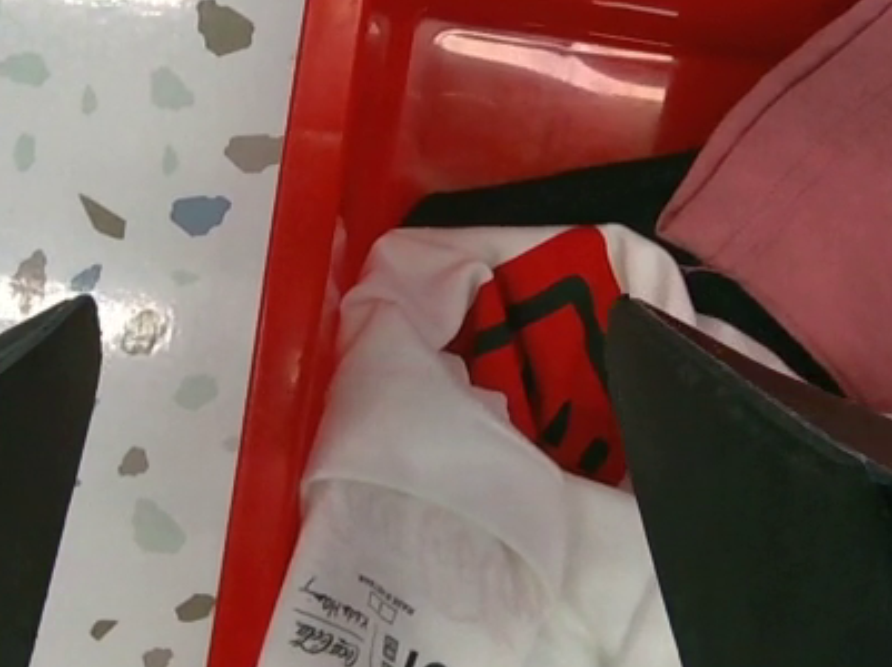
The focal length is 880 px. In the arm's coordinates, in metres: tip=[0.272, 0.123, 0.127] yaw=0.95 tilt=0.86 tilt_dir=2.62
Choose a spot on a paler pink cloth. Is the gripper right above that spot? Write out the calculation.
Paler pink cloth: pixel (870, 190)
Spot straight below the gripper: (385, 278)
Offset right in the picture ≈ 0.120 m
Offset up in the picture ≈ 0.023 m
Picture right, in the arm's axes = (cos(yaw), sin(yaw)) = (cos(0.95), sin(0.95)) = (0.582, 0.813)
Picture up, in the arm's axes = (-sin(yaw), cos(yaw)) = (-0.813, 0.582)
Move = offset right × picture right + offset up × picture up = 0.120 × (0.582, 0.813) + 0.023 × (-0.813, 0.582) = (0.051, 0.111) m
Target = tip + move = (0.272, 0.123) + (0.051, 0.111) = (0.323, 0.234) m
Length of the move = √(0.051² + 0.111²) = 0.122 m
Lined up (within 0.02 m)? 0.122 ≥ 0.02, so no
